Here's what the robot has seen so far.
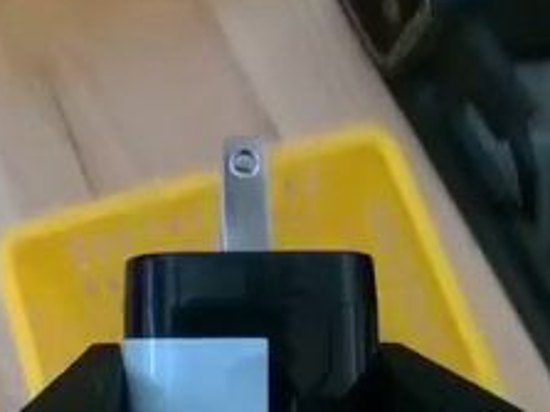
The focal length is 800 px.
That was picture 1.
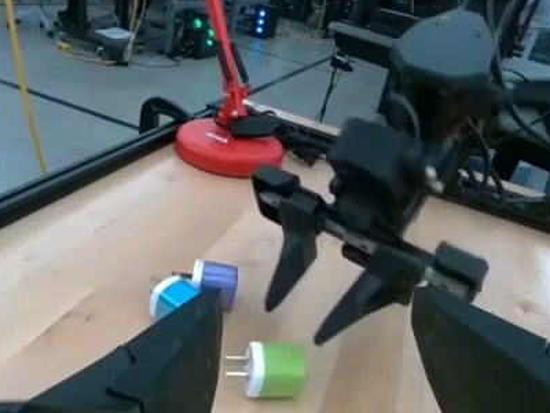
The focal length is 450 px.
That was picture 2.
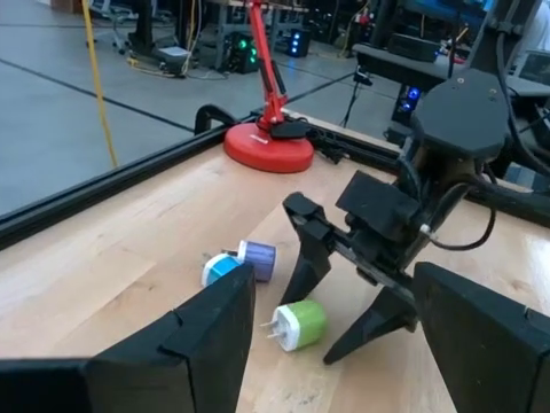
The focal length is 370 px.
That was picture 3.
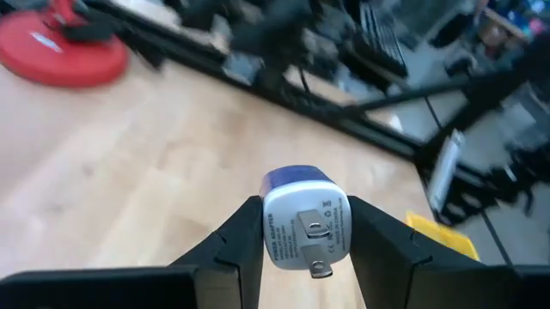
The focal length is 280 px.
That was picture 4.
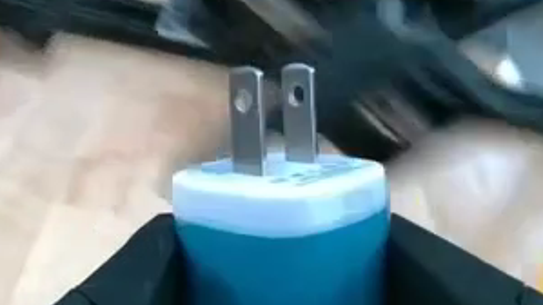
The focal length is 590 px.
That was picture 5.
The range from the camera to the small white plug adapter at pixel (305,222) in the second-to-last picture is 86 millimetres.
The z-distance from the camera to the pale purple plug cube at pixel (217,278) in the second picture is 336 millimetres.
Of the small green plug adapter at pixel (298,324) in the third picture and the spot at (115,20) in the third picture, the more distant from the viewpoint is the spot at (115,20) in the third picture.
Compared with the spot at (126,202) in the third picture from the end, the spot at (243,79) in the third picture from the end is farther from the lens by 3889 millimetres.
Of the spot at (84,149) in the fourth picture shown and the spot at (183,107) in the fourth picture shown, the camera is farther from the spot at (183,107) in the fourth picture shown.
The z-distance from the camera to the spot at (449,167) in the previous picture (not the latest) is 525 millimetres.
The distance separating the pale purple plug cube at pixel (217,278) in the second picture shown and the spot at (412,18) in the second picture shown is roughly 949 millimetres.
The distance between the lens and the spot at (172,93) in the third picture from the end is 3402 millimetres.
